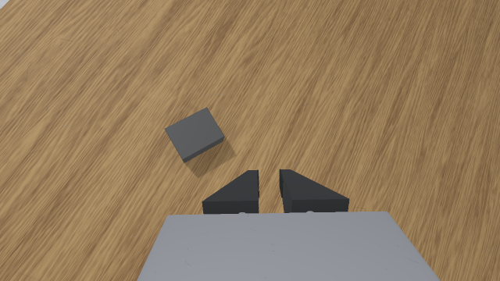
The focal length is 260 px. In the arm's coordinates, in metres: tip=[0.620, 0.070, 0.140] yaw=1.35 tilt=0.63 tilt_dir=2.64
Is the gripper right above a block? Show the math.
Block: at (194, 134)
Where the gripper would land, going straight down: (246, 184)
Error right in the image ≈ -0.057 m
Error up in the image ≈ 0.051 m
Image right, in the arm's axes = (cos(yaw), sin(yaw)) = (cos(1.35), sin(1.35)) = (0.219, 0.976)
Image up, in the arm's axes = (-sin(yaw), cos(yaw)) = (-0.976, 0.219)
Move = error right × image right + error up × image up = -0.057 × (0.219, 0.976) + 0.051 × (-0.976, 0.219) = (-0.062, -0.044) m
Target = tip + move = (0.620, 0.070) + (-0.062, -0.044) = (0.558, 0.026) m
Length of the move = √((-0.062)² + (-0.044)²) = 0.076 m
Lined up (within 0.02 m)? 0.076 ≥ 0.02, so no
